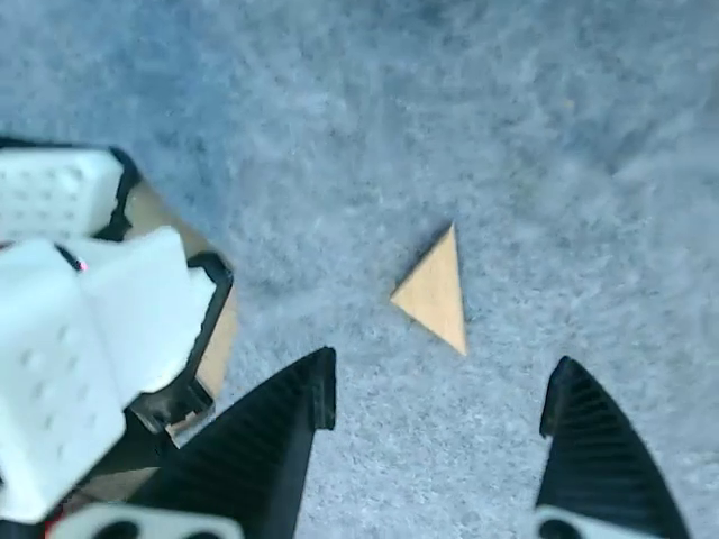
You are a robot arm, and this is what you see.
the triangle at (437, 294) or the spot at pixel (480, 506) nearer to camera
The triangle at (437, 294)
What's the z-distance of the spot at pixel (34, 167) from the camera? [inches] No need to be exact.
~6 in
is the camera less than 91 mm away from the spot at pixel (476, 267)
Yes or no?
No
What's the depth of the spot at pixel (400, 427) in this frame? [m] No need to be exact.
~0.21 m
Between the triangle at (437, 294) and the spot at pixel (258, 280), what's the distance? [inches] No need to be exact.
~3 in
